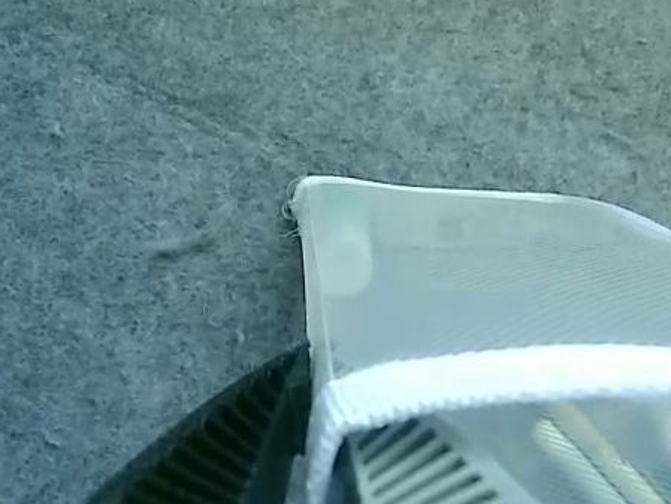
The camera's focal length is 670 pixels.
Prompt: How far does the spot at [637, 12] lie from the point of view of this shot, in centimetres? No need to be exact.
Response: Maybe 31 centimetres.

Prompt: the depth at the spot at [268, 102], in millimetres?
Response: I'd say 302 millimetres.

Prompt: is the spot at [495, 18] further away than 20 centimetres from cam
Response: yes

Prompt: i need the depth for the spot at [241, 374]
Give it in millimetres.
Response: About 289 millimetres from the camera.

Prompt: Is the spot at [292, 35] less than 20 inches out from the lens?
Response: yes

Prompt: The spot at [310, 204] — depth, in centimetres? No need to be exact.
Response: I'd say 28 centimetres.

